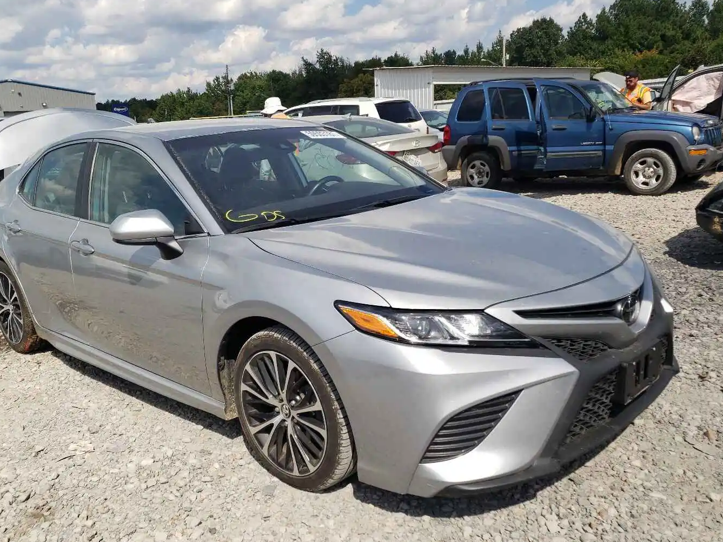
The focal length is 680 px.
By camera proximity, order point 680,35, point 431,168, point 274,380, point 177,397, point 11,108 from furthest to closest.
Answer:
1. point 680,35
2. point 11,108
3. point 431,168
4. point 177,397
5. point 274,380

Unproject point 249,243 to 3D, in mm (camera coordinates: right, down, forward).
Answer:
(-517, -126, 3103)

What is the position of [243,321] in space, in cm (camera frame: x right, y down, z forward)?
(-53, 23, 304)

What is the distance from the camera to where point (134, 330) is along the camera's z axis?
3.62m

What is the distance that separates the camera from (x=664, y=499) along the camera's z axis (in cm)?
281

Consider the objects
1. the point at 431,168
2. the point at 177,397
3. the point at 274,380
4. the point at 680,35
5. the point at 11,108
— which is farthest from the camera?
the point at 680,35

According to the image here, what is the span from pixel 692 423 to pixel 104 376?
368 centimetres

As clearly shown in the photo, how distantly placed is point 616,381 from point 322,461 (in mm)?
1241

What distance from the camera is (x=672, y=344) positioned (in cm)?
309

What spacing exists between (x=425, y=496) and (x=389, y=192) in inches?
71.7

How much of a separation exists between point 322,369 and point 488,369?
2.19 feet

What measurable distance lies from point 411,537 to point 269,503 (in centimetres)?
68

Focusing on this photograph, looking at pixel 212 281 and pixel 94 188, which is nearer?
pixel 212 281

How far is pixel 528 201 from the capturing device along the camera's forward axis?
152 inches

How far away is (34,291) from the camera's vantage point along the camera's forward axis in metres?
4.53

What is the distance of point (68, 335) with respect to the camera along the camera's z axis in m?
4.33

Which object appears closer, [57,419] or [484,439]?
[484,439]

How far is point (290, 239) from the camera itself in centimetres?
310

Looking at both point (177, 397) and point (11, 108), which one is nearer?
point (177, 397)

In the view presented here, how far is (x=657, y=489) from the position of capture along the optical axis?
2.88 meters

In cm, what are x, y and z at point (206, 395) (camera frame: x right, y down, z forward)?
(-77, 62, 335)

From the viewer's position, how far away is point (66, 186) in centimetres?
428

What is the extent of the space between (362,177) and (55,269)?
1.99 metres
